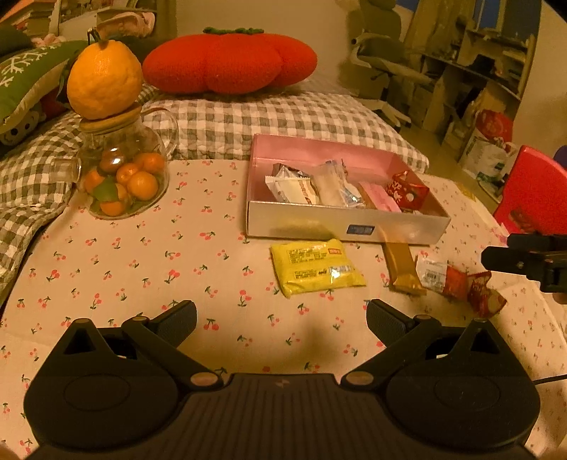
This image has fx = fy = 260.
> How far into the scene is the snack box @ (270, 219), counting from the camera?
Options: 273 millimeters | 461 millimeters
273 millimeters
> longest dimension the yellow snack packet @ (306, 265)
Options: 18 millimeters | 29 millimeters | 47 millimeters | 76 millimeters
76 millimeters
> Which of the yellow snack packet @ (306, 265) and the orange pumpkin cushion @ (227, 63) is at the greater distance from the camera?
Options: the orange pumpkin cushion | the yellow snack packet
the orange pumpkin cushion
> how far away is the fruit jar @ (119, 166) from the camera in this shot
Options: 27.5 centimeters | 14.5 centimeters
27.5 centimeters
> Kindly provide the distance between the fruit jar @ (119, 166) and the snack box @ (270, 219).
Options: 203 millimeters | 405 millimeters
203 millimeters
